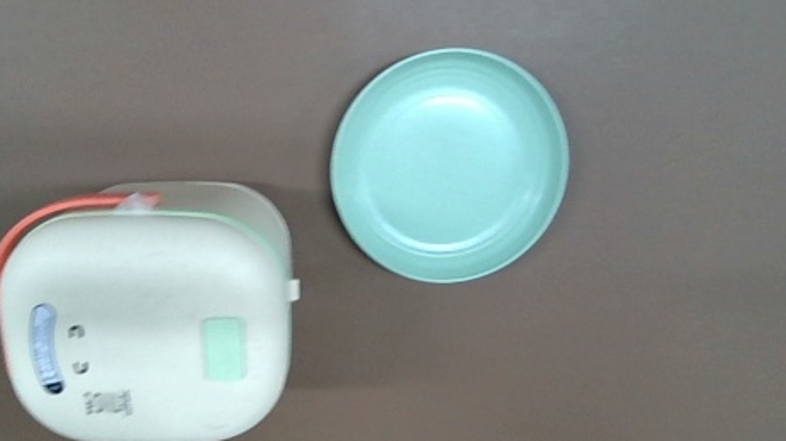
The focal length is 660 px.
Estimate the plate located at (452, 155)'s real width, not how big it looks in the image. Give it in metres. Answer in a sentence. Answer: The estimated width of the plate located at (452, 155) is 0.200 metres.
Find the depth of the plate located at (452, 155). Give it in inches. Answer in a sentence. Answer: The distance between the lens and the plate located at (452, 155) is 22.3 inches.
